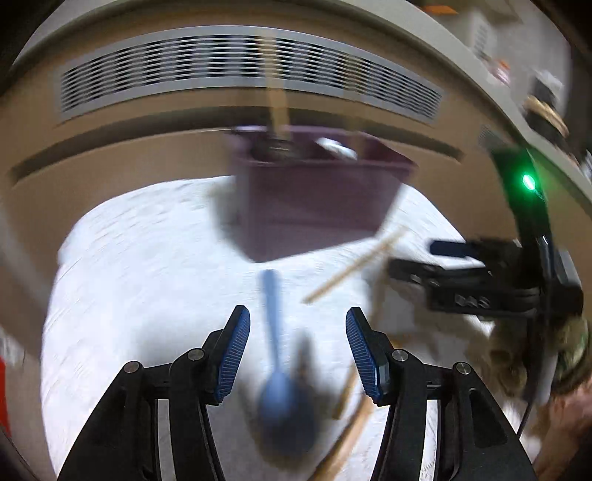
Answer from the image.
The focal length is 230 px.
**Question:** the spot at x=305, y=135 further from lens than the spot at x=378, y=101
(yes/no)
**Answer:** no

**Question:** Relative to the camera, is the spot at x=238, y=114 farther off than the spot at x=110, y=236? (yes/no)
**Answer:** yes

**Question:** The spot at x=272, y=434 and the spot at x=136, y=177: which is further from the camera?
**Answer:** The spot at x=136, y=177, by depth.

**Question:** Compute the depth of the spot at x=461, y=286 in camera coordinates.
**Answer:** About 11.0 cm from the camera.

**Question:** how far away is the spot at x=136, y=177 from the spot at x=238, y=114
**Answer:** Approximately 15.9 cm.

